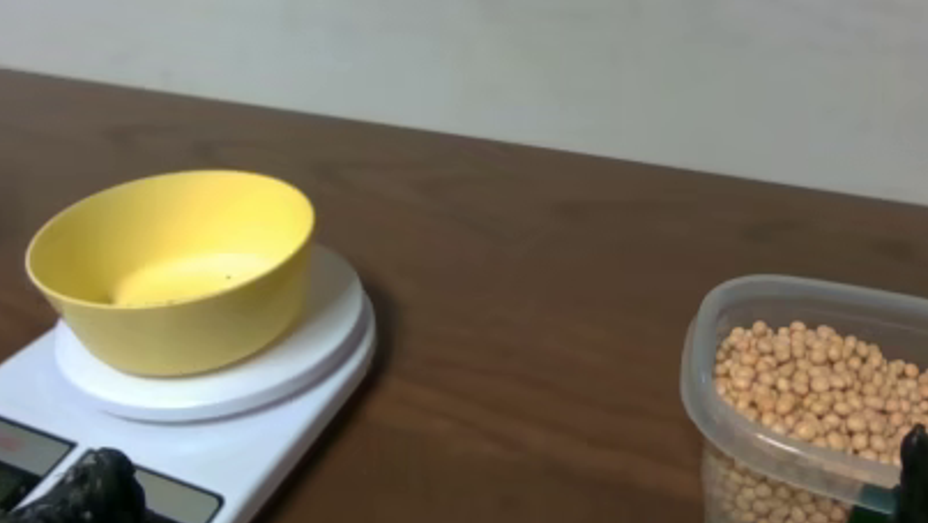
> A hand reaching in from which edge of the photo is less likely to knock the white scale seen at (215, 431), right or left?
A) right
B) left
A) right
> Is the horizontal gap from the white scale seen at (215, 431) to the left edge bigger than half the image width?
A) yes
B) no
B) no
